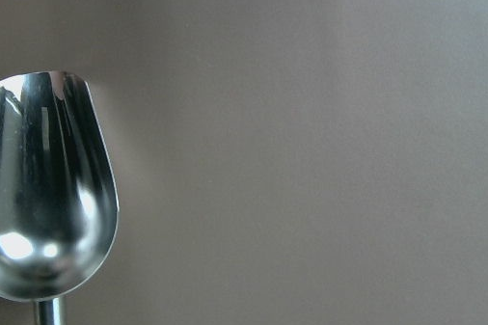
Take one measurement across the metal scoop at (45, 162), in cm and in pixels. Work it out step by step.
Real size ≈ 14.8 cm
Opposite edges: (27, 299), (57, 71)
Size in pixels = √((57 - 27)² + (299 - 71)²) = 230 px
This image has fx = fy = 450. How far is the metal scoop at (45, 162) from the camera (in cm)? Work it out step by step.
Distance = focal length · real size / size in pixels = 450 · 14.8 / 230 = 29.0 cm
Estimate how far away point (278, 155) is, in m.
0.330
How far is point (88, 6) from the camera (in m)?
0.319
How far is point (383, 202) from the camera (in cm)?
33.7
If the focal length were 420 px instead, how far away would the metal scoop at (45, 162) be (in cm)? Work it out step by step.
Distance = focal length · real size / size in pixels = 420 · 14.8 / 230 = 27.0 cm
